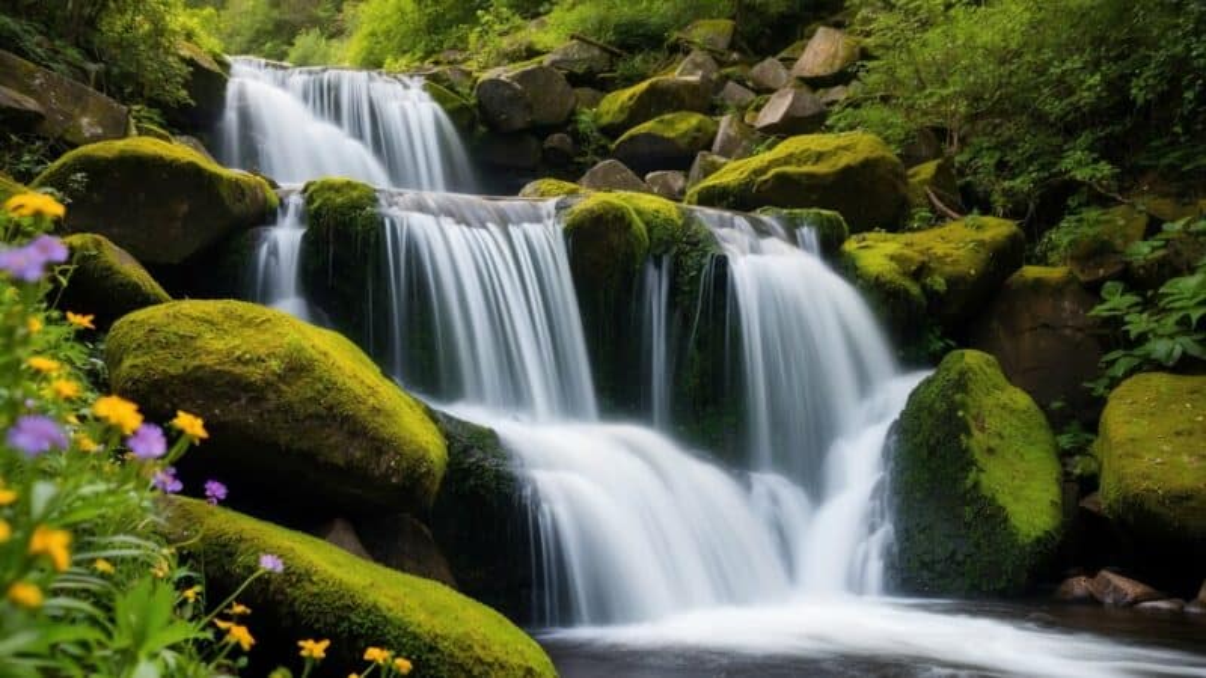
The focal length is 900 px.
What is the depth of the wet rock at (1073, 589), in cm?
682.0
